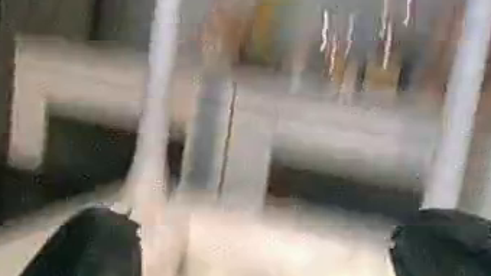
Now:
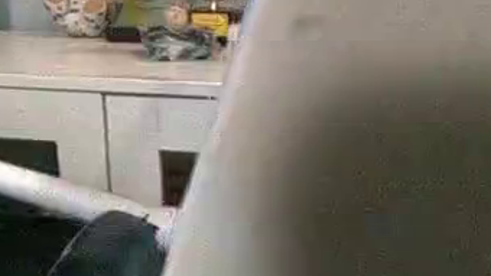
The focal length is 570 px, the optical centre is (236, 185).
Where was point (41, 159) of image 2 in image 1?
[171, 143]
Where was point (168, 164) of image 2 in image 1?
[276, 159]
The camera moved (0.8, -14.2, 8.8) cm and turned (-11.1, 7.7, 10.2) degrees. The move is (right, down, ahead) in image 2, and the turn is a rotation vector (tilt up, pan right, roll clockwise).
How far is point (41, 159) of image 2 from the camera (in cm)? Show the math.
Match in image 1: (171, 143)
Lens distortion: small
Corrected for the turn = (171, 143) rotated by (11.1, -7.7, -10.2) degrees = (71, 47)
Shift in y = 47 - 159 = -112 px
Pixels from centre = 47 - 185 = -138 px
Depth = (focal length * move down - pixels from centre * move ahead) / shift = (570 * (-14.2) - (-138) * 8.8) / (-112) = (-8094 - (-1214.4)) / (-112) = -6879.6 / (-112) = 61.4 cm
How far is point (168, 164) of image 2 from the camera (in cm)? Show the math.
Match in image 1: (276, 159)
Lens distortion: small
Corrected for the turn = (276, 159) rotated by (11.1, -7.7, -10.2) degrees = (184, 46)
Shift in y = 46 - 164 = -118 px
Pixels from centre = 46 - 185 = -139 px
Depth = (focal length * move down - pixels from centre * move ahead) / shift = (570 * (-14.2) - (-139) * 8.8) / (-118) = (-8094 - (-1223.2)) / (-118) = -6870.8 / (-118) = 58.2 cm
